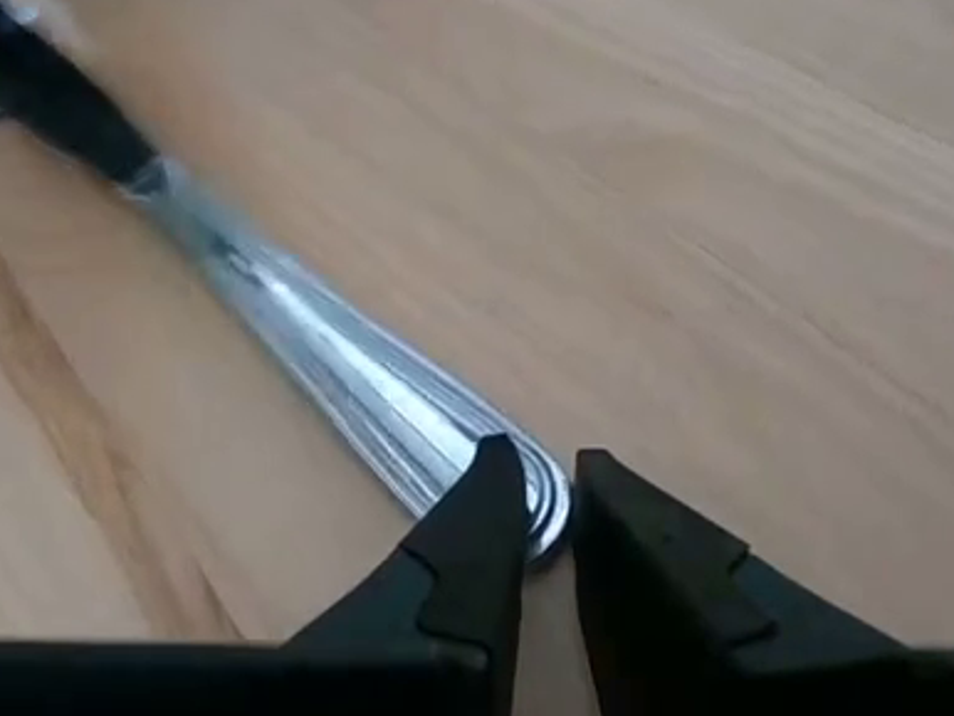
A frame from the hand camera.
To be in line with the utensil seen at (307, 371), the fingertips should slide 3.4 cm to the left.
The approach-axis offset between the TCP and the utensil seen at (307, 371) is 0.9 cm.
